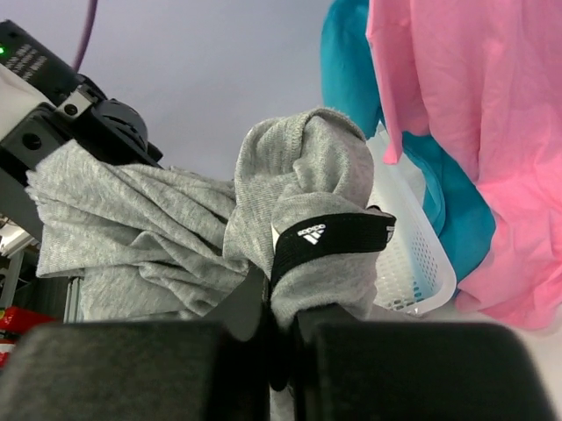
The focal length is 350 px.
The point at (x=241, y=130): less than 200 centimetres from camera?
Yes

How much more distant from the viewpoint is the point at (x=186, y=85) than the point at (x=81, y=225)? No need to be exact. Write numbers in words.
Fifty-one centimetres

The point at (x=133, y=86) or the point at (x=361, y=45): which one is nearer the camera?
The point at (x=361, y=45)

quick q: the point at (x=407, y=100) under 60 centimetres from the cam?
Yes

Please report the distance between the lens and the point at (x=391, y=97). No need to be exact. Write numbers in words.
Forty-one centimetres

